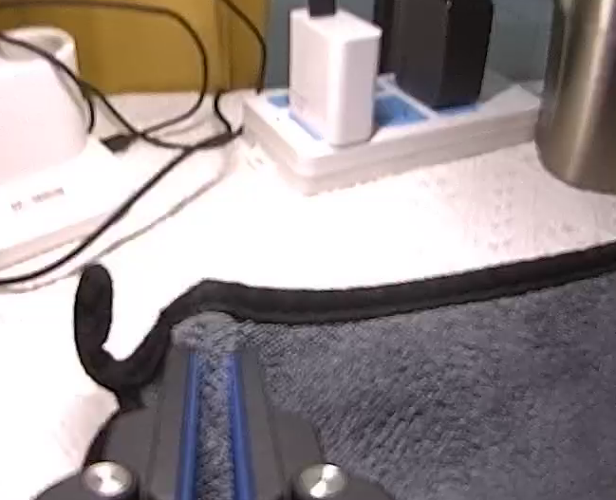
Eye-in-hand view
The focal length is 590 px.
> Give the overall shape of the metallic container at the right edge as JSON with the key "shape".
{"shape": "cylindrical"}
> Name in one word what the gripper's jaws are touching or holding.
Cloth
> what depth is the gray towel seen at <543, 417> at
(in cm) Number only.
13.5
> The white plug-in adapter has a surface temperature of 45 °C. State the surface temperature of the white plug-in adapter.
The white plug-in adapter's surface temperature is 45 °C.
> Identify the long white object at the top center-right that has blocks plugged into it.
It is a power strip.
